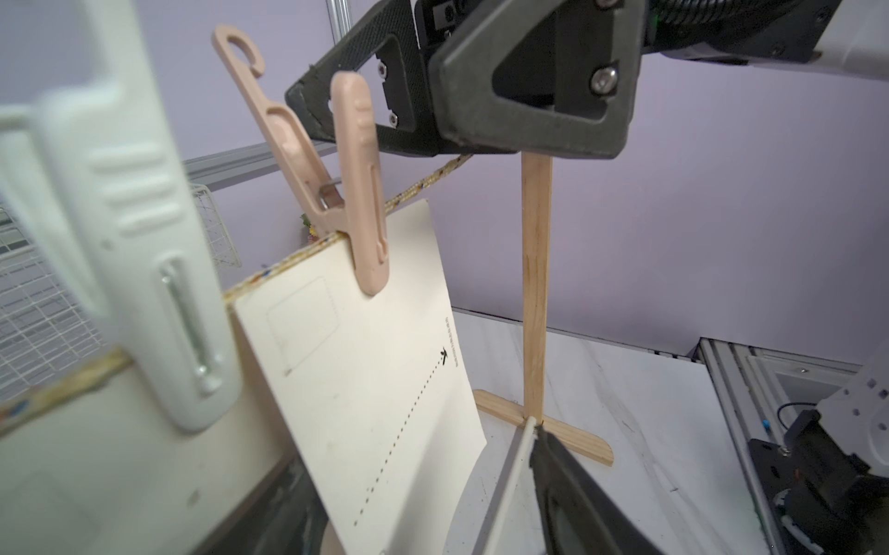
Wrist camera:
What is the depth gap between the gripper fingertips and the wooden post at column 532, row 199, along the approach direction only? 24.8 cm
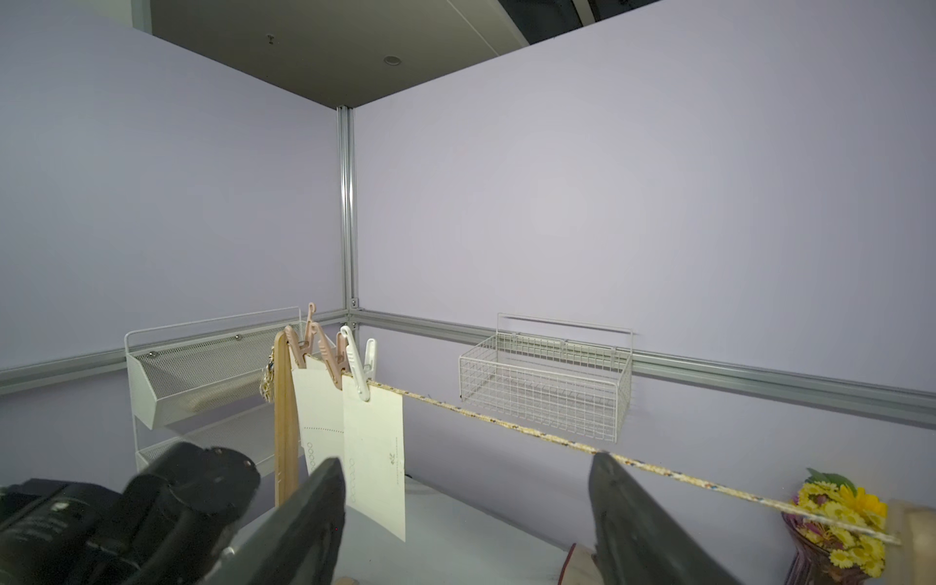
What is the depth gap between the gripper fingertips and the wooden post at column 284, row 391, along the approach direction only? 27.3 cm
